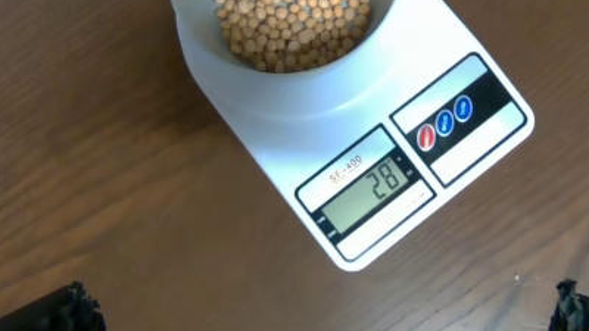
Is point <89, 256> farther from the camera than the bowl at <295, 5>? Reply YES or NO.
YES

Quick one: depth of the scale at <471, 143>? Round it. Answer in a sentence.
That's 28 centimeters.

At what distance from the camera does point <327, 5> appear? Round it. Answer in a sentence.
The depth is 27 centimeters.

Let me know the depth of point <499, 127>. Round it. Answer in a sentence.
I'd say 28 centimeters.

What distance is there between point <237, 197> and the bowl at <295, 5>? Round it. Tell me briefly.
12 centimeters

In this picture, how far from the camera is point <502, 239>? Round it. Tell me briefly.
Close to 29 centimeters.

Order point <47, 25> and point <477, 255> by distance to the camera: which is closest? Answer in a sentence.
Point <477, 255> is in front.

